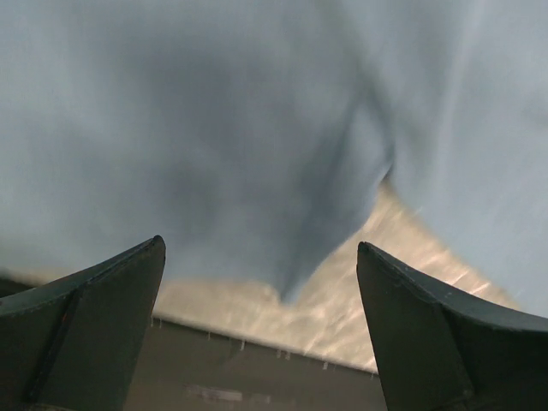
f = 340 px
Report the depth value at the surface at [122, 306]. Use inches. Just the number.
4.3
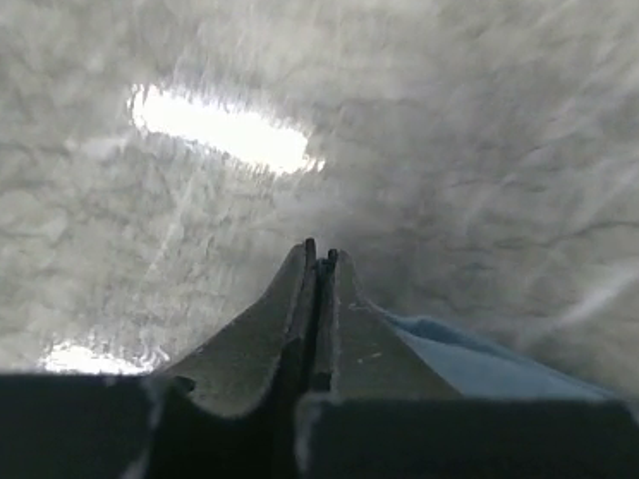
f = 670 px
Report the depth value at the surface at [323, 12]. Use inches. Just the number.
6.9
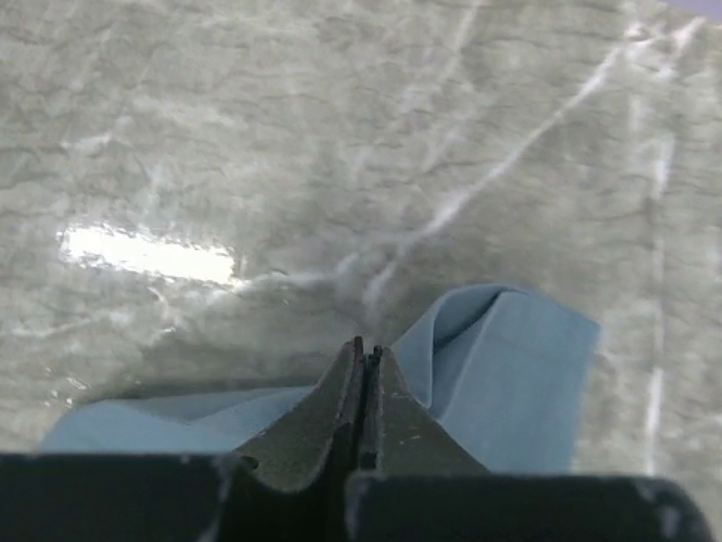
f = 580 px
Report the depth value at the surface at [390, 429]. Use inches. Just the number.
3.5
